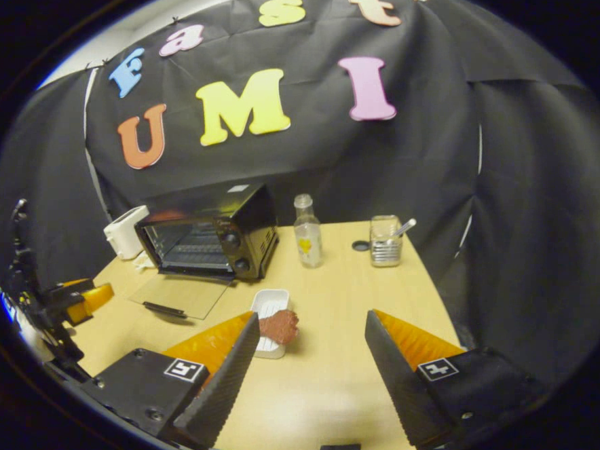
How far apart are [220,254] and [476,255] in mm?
998

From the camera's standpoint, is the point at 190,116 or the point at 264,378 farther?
the point at 190,116

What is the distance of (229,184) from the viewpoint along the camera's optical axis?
822mm

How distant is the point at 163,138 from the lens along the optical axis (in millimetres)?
739

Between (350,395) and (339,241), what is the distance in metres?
0.443

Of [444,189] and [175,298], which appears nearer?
[175,298]

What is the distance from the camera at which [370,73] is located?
1.863ft

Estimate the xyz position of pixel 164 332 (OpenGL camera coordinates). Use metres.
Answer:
(-0.294, -0.256, -0.342)

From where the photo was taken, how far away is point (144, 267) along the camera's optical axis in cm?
60.6

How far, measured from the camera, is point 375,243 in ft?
1.503

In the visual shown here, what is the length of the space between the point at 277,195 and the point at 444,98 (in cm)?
81.5

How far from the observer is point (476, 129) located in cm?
58.7

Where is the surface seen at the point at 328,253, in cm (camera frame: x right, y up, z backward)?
(7.2, -8.2, -54.4)

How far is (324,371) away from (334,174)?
2.273 feet

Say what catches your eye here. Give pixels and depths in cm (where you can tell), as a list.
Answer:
- small dark cap [360,246]: 54.6 cm
- clear bottle [307,231]
- white toaster [123,231]: 64.3 cm
- white dish [269,301]: 38.8 cm
- black electric oven [210,236]: 63.4 cm
- spoon [407,227]: 39.2 cm

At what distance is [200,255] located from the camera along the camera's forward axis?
571mm

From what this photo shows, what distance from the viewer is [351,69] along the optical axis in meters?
0.572
